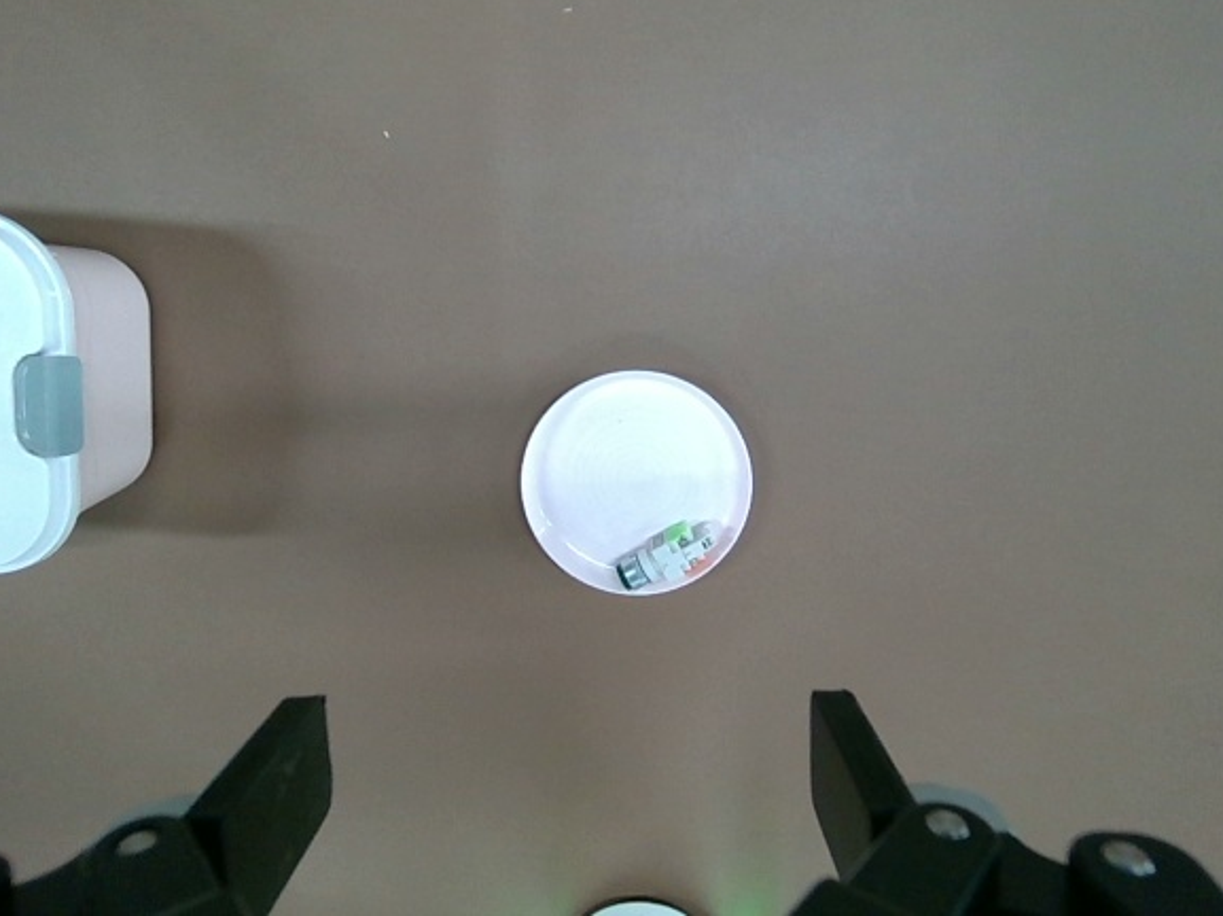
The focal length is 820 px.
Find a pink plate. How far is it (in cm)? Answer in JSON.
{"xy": [619, 459], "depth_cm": 66.6}
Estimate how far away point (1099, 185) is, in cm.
62.5
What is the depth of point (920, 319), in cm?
64.6
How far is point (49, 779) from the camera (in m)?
0.736
